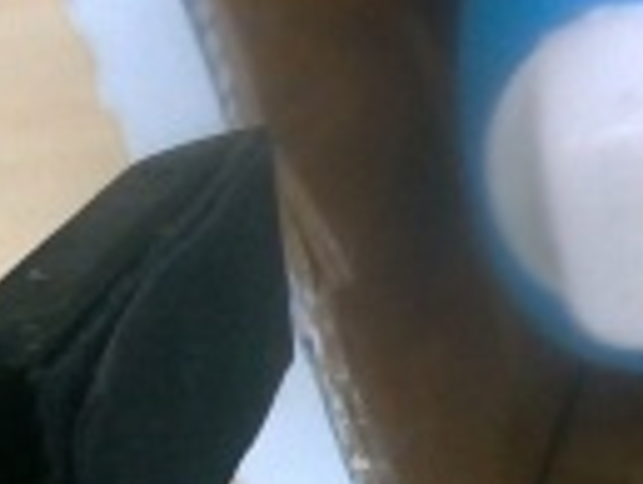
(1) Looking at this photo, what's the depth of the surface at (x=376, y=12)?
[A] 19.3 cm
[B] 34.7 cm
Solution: A
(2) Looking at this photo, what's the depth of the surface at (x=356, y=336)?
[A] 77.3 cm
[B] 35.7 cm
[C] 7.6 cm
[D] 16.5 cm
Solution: D
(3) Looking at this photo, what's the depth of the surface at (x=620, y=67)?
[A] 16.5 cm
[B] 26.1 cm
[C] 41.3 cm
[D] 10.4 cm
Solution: D
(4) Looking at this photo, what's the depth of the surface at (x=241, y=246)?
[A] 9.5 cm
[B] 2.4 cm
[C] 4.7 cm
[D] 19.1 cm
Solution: A
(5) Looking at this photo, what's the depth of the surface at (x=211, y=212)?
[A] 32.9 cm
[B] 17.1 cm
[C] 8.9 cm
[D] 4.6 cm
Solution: C
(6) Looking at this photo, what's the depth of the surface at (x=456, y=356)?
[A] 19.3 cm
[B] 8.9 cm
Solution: A
